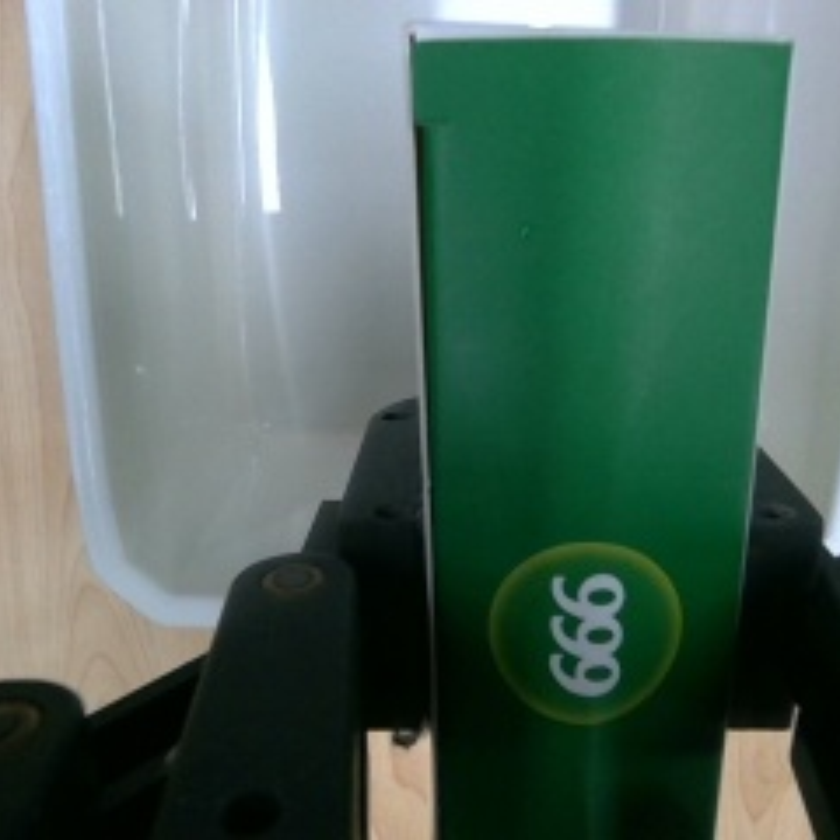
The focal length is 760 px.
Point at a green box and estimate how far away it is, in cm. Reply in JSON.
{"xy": [596, 141], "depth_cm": 6.0}
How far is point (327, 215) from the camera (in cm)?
26.9
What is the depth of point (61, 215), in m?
0.145
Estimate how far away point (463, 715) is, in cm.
7.5
